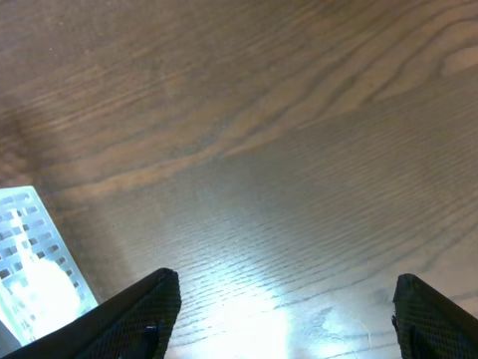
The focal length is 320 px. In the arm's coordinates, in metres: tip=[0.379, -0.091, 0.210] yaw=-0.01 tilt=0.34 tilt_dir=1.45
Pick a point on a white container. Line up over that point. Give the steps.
White container: pixel (27, 284)
Going straight down, the gripper lands at: (276, 194)
Offset right in the picture ~ -0.200 m
Offset up in the picture ~ -0.066 m
Picture right, in the arm's axes = (cos(yaw), sin(yaw)) = (cos(-0.01), sin(-0.01)) = (1.000, -0.010)
Picture up, in the arm's axes = (-sin(yaw), cos(yaw)) = (0.010, 1.000)
Move = offset right * picture right + offset up * picture up = -0.200 * (1.000, -0.010) + (-0.066) * (0.010, 1.000) = (-0.201, -0.064) m
New position = tip + move = (0.379, -0.091) + (-0.201, -0.064) = (0.178, -0.155) m
Distance to move = sqrt((-0.201)**2 + (-0.064)**2) = 0.211 m
Lined up to begin with (within 0.02 m)? 0.211 >= 0.02, so no
